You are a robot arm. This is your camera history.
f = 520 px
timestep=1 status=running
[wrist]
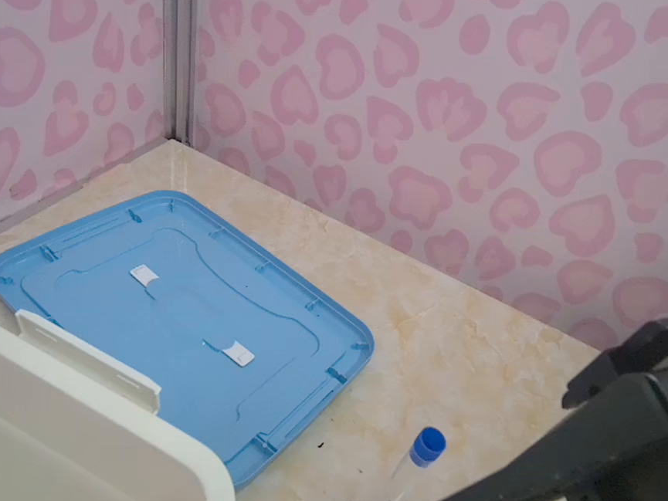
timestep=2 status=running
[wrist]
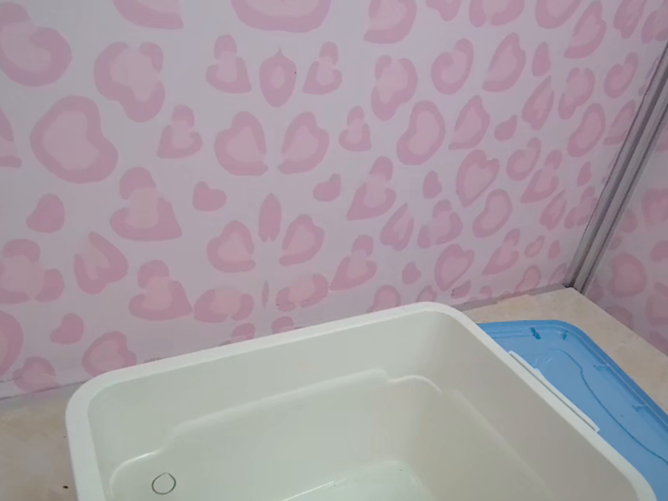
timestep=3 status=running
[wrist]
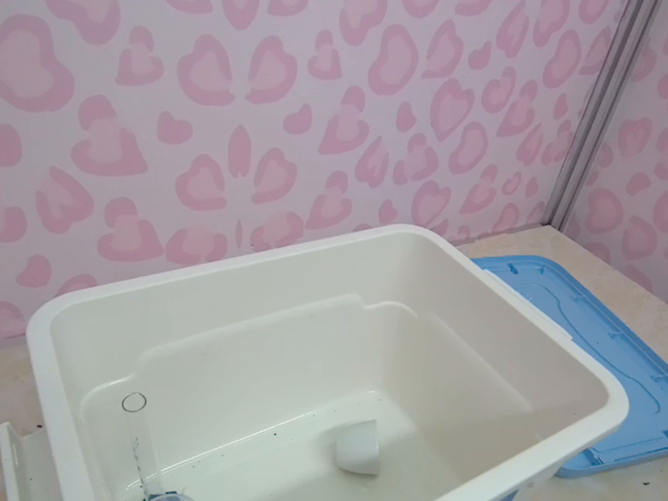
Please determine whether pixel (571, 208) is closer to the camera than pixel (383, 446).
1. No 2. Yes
1
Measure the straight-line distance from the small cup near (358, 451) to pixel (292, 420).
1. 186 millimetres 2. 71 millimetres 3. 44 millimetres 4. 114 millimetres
2
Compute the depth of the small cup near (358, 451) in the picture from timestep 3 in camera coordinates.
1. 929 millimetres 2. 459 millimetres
2
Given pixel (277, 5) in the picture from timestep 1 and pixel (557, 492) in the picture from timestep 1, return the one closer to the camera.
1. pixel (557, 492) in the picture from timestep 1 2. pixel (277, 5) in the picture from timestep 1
1
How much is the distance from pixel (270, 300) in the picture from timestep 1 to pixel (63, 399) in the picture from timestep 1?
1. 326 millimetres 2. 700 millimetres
1
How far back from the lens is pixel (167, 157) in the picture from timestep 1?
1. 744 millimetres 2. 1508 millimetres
1
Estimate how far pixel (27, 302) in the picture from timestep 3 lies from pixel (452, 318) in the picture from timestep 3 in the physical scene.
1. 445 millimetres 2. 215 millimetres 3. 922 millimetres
1
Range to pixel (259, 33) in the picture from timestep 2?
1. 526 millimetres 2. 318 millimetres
1
